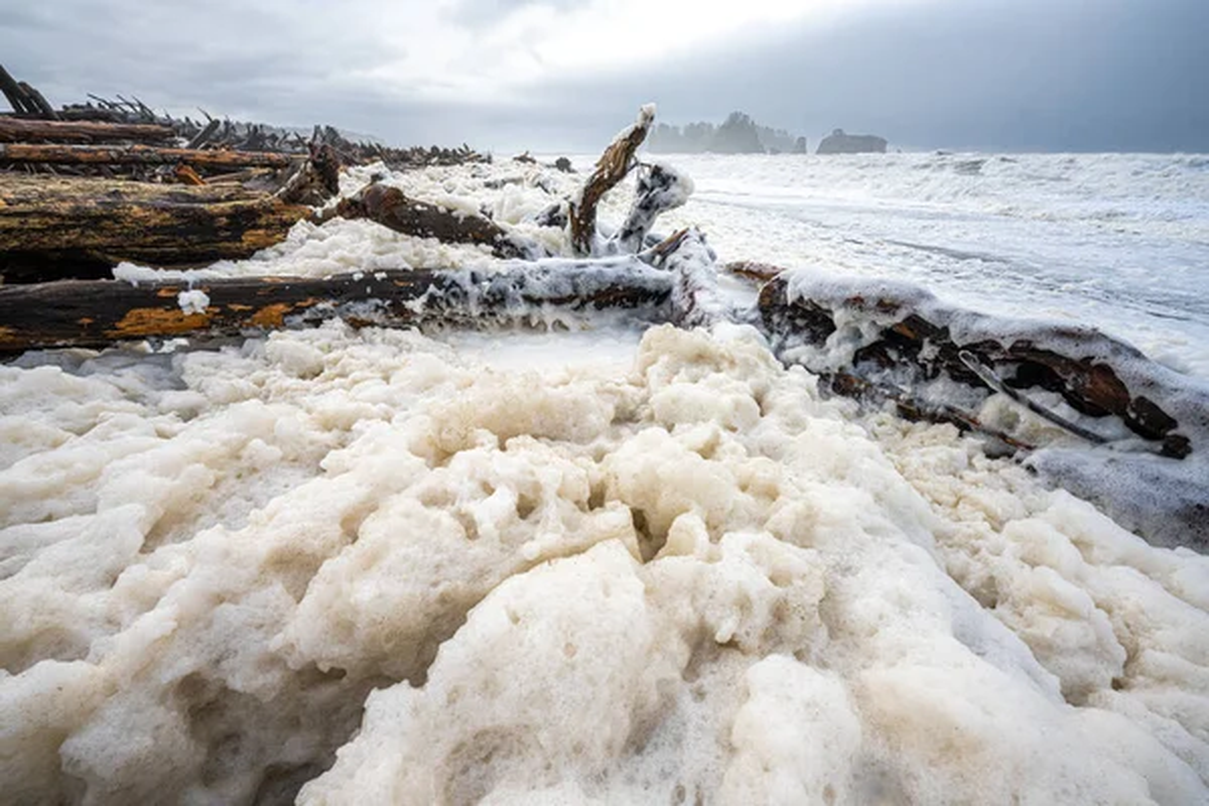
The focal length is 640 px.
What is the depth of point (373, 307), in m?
4.065
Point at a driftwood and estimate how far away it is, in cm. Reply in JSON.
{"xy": [998, 353], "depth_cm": 311.4}
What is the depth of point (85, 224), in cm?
398.8
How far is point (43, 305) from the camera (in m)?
3.160
